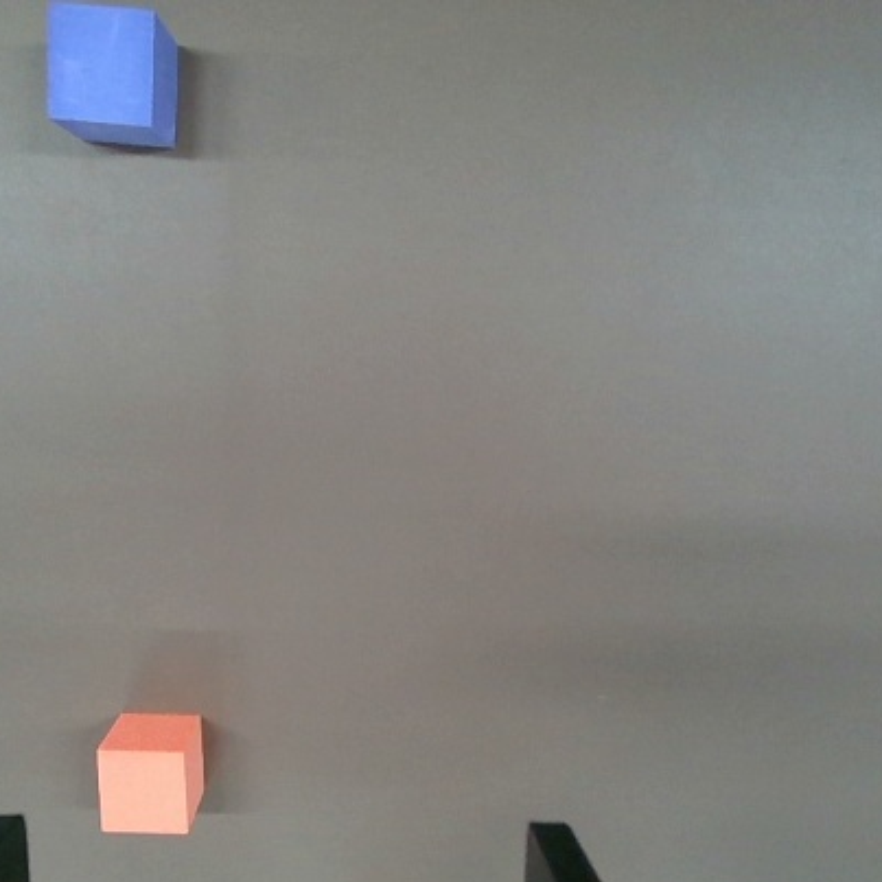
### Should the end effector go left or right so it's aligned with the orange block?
left

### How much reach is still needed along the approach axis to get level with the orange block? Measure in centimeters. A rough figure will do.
39

